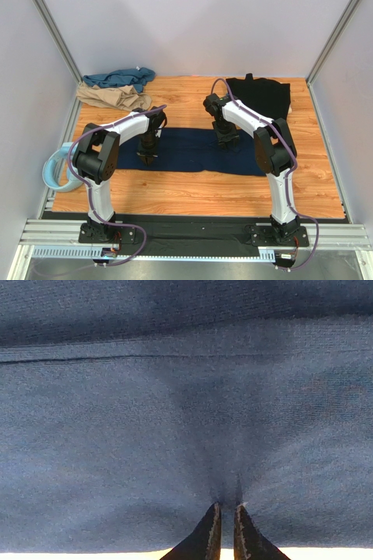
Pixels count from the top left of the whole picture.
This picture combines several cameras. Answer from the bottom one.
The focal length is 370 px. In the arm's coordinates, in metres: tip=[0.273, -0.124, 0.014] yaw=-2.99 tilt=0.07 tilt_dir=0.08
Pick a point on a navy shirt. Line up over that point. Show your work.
Navy shirt: pixel (371, 454)
Where the gripper would land: (227, 511)
Error right in the image ≈ 0.047 m
Error up in the image ≈ 0.040 m
Image right, in the arm's axes = (cos(yaw), sin(yaw)) = (cos(-2.99), sin(-2.99)) = (-0.989, -0.151)
Image up, in the arm's axes = (-sin(yaw), cos(yaw)) = (0.151, -0.989)
Move = error right × image right + error up × image up = 0.047 × (-0.989, -0.151) + 0.040 × (0.151, -0.989) = (-0.040, -0.047) m
Goal = tip + move = (0.273, -0.124) + (-0.040, -0.047) = (0.233, -0.171) m
Distance to move = √((-0.040)² + (-0.047)²) = 0.062 m
Lined up to begin with (within 0.02 m)? 0.062 ≥ 0.02, so no
